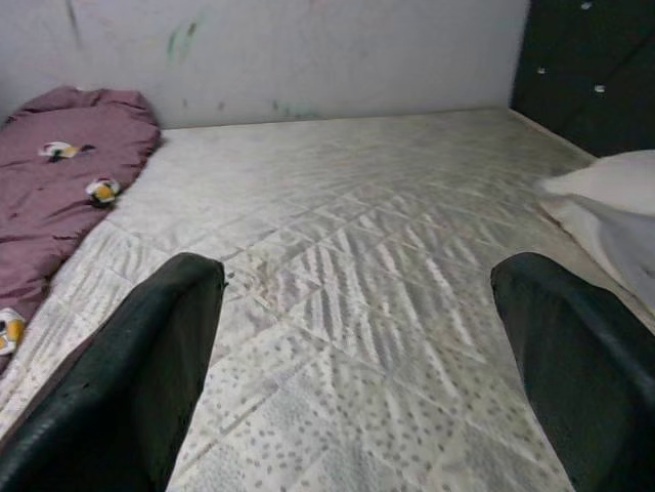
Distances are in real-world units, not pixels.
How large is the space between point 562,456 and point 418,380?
0.472 meters

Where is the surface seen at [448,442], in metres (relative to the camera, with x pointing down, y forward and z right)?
(0.220, 0.458, 0.133)

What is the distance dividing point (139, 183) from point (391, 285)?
2.356 feet

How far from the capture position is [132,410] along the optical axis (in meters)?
0.061

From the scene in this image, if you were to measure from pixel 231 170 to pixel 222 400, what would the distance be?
706mm

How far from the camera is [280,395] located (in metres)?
0.516

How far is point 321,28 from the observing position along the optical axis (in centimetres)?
130.2

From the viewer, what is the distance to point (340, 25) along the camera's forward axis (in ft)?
4.269

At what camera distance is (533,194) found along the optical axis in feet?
3.046

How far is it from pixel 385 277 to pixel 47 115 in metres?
1.173

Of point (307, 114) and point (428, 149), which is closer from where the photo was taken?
point (428, 149)

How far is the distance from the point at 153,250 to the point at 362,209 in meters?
0.429

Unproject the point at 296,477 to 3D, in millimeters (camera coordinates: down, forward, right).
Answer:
(244, 433, -33)

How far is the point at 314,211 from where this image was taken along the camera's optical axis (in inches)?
35.16

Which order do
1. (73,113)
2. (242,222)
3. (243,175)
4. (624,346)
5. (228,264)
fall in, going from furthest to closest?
(73,113), (243,175), (242,222), (228,264), (624,346)

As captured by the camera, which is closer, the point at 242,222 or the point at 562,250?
the point at 562,250

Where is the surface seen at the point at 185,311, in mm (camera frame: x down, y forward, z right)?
(13, 77, -26)

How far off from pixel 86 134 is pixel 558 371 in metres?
1.382

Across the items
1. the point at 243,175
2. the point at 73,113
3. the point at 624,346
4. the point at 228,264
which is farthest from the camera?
the point at 73,113

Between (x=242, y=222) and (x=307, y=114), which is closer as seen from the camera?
(x=242, y=222)

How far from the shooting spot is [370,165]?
1.087 m

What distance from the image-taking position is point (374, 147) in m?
1.199

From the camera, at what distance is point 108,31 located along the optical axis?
4.113 feet
